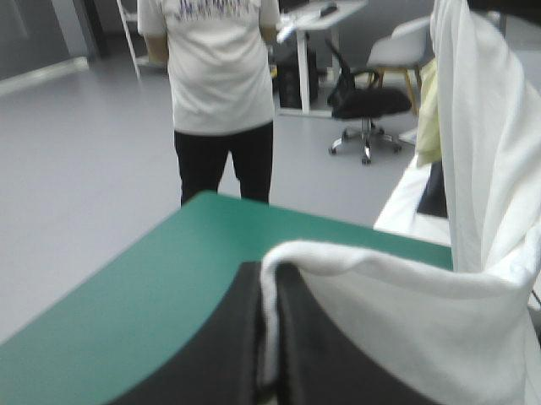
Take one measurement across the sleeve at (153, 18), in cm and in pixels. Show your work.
Real size ≈ 8.5 cm
Opposite edges: (138, 18), (164, 18)
Size in the image = 164 − 138 = 26 px
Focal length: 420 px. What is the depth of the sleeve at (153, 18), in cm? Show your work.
Distance = focal length × real size / size in the image = 420 × 8.5 / 26 = 137.3 cm
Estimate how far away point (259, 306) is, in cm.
9.6
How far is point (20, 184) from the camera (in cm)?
308.4
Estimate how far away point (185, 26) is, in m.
1.323
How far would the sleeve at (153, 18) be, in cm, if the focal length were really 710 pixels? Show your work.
Distance = focal length × real size / size in the image = 710 × 8.5 / 26 = 232.1 cm
